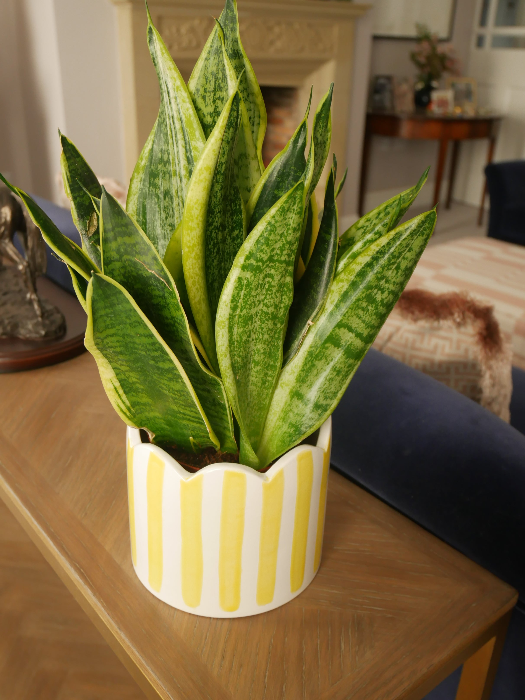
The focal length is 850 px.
Q: Which is closer: the pink flower arrangement, the green leaf with yellow edge at (213, 224)?
A: green leaf with yellow edge
Q: What depth would a depth sensor at the camera report for the dark green leaf at (257, 315)? [centimeters] No need to be exact. Just the number.
A: 62
Q: Give me the difference in range between the spot at pixel (41, 187) and the spot at pixel (378, 433), the first being farther. [centimeters] No need to be exact. Just the number.
A: 221
Q: Tell me if the yellow striped ceramic planter is nearer to the camera than 38 centimeters. Answer yes or no.
A: no
Q: what depth is the spot at pixel (54, 333) at
[centimeters] No need to be exact. Just the number.
A: 110
Q: Judge whether the spot at pixel (356, 30) lies more than 600 centimeters away from the camera. Answer yes or no.
A: no
